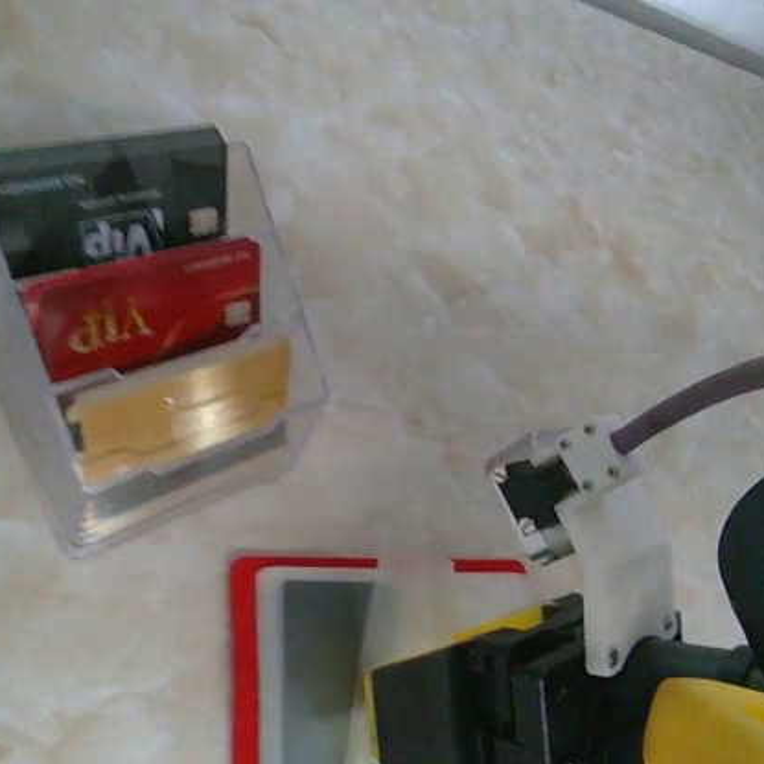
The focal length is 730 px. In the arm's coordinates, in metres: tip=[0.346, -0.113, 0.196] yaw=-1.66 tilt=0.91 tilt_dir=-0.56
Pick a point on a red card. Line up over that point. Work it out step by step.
Red card: at (129, 313)
Where the gripper would land: (28, 698)
Gap right in the picture ≈ 0.009 m
Gap up in the picture ≈ 0.124 m
Picture right, in the arm's axes = (cos(yaw), sin(yaw)) = (cos(-1.66), sin(-1.66)) = (-0.089, -0.996)
Picture up, in the arm's axes = (-sin(yaw), cos(yaw)) = (0.996, -0.089)
Move = gap right · picture right + gap up · picture up = 0.009 · (-0.089, -0.996) + 0.124 · (0.996, -0.089) = (0.123, -0.020) m
Goal = tip + move = (0.346, -0.113) + (0.123, -0.020) = (0.469, -0.133) m
Length of the move = √(0.123² + (-0.020)²) = 0.125 m
Lined up to begin with (within 0.02 m)? 0.125 ≥ 0.02, so no
